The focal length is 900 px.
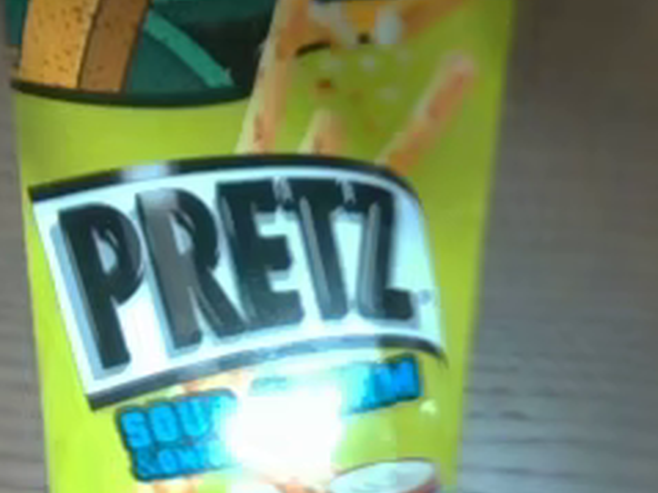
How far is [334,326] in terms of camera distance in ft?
0.49

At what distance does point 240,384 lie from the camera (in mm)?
151

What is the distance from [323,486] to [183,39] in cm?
8.0

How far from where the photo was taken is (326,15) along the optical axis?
0.14 meters

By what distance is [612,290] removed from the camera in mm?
181

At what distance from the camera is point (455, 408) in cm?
15.6

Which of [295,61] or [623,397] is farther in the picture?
[623,397]

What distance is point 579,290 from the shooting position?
7.14 inches

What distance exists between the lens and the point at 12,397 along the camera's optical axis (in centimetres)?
18.8

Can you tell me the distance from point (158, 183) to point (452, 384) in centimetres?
6.0

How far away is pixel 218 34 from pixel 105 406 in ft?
0.22

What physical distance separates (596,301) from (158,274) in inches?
3.52

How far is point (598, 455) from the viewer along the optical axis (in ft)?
0.63

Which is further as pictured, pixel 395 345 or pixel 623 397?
pixel 623 397

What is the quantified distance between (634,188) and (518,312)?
0.108 ft

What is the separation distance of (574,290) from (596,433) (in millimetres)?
34

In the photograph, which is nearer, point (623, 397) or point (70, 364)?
point (70, 364)

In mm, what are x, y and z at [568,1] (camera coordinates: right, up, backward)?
(43, 44, -163)

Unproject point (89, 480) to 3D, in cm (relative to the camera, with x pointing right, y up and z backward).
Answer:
(-4.3, -4.2, -15.9)

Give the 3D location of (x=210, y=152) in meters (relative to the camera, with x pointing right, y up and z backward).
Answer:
(-0.019, 0.015, -0.141)

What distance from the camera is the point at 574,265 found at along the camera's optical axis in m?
0.18
